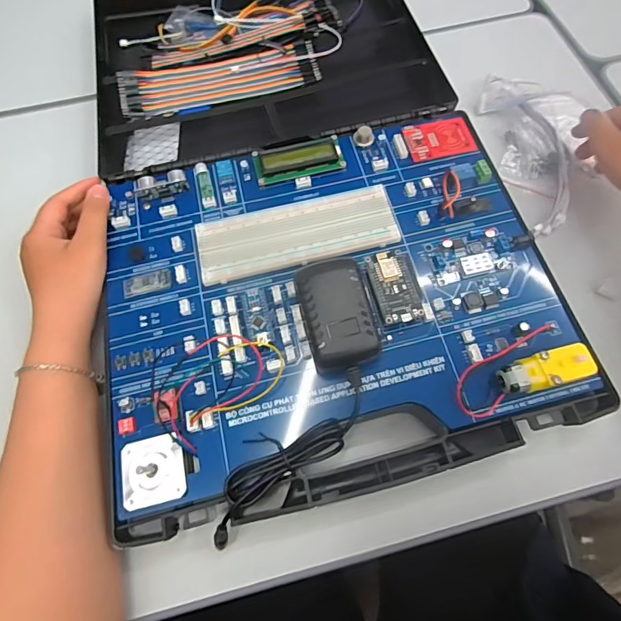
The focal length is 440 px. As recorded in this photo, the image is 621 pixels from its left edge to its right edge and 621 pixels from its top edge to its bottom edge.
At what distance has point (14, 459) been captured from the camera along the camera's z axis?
1.022 ft

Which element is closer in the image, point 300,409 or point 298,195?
point 300,409

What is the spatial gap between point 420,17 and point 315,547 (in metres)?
0.634

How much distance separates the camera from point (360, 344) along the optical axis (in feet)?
1.025

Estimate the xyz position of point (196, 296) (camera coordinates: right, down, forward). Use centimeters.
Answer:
(-9.2, -1.5, 36.2)

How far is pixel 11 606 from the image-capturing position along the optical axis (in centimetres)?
27.5

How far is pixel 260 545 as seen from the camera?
0.342 m

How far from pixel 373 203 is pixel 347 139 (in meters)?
0.077

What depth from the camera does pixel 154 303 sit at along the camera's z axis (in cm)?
35.9

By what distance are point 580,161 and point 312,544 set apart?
0.397m

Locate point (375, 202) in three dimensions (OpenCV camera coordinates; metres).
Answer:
(0.056, -0.096, 0.373)

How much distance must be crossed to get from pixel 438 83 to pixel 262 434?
1.267ft

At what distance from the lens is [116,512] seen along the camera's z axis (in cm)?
31.4

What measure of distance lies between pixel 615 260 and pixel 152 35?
0.553 meters

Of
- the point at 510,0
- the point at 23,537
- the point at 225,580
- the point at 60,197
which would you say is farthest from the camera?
the point at 510,0

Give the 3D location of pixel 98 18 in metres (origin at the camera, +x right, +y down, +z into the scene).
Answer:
(-0.252, -0.348, 0.485)

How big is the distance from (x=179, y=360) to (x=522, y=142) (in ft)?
1.274

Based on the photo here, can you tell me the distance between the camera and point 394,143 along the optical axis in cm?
39.8

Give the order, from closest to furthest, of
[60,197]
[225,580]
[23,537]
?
[23,537] → [225,580] → [60,197]

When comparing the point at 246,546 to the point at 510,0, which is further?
the point at 510,0

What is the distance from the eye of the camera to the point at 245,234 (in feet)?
1.202

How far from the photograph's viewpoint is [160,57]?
48.1cm

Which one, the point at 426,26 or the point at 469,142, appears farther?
the point at 426,26
